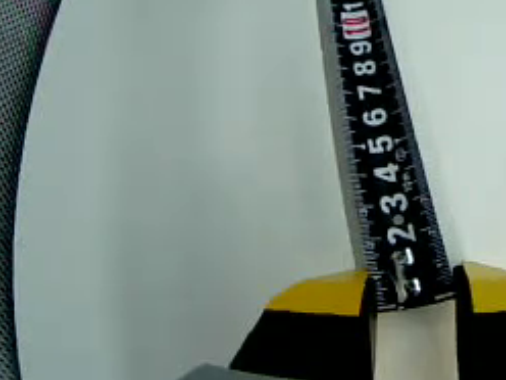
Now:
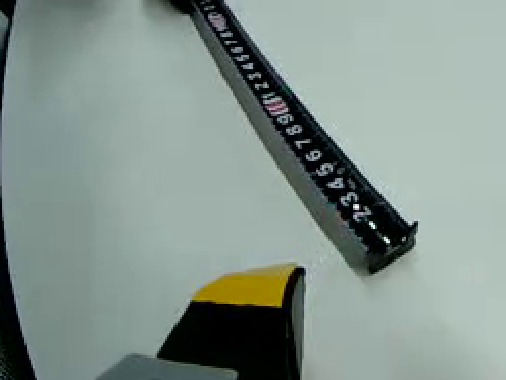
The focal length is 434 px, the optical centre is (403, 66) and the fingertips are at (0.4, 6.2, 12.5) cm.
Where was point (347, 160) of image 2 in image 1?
[407, 116]
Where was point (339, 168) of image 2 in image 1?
[393, 122]
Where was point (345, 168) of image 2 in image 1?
[400, 124]
